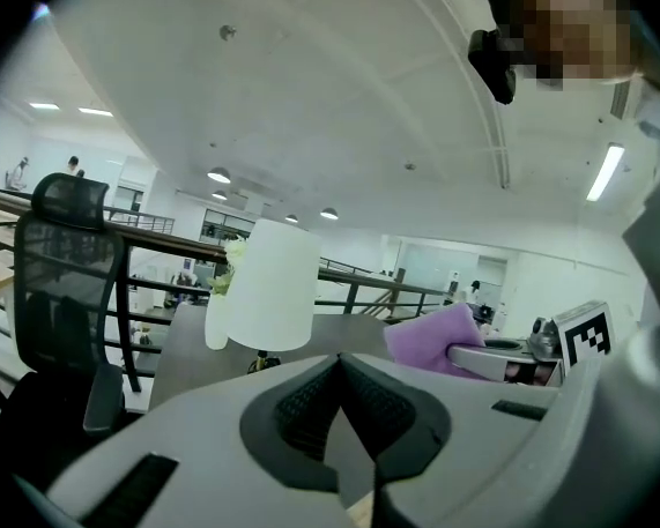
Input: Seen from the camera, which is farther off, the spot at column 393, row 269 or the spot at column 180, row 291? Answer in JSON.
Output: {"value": "spot at column 393, row 269"}
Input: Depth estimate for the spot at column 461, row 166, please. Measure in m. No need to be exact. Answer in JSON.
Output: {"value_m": 2.6}
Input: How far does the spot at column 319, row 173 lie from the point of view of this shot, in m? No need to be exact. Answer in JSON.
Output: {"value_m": 4.3}
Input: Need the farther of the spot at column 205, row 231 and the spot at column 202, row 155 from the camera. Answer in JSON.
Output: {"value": "spot at column 205, row 231"}
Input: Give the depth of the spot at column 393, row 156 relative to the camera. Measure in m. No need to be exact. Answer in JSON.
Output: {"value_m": 3.0}
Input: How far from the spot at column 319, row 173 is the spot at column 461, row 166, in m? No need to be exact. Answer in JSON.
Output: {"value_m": 3.3}
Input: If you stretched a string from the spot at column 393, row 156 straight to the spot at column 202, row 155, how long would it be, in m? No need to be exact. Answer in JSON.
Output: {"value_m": 4.6}
